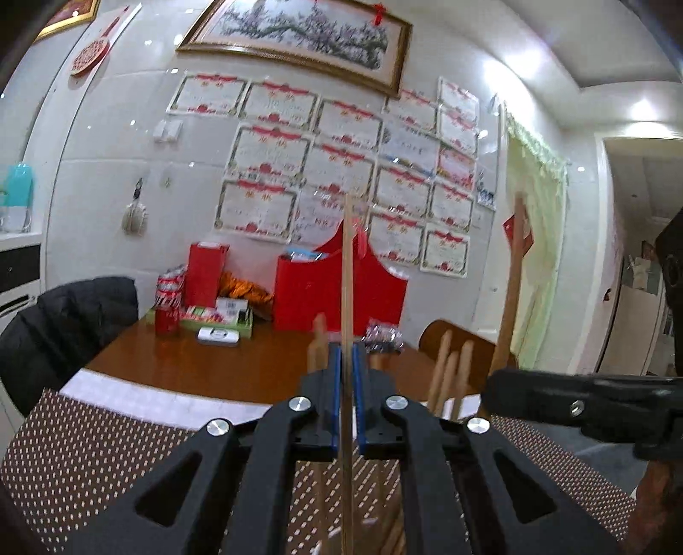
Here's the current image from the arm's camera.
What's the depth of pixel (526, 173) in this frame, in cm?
124.9 centimeters

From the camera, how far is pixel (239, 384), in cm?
41.9 centimeters

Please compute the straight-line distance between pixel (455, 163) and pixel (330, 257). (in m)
0.814 meters

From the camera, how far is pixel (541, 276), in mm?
1617 millimeters

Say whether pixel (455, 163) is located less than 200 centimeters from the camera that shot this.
yes

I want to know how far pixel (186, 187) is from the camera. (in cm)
74.0 centimeters

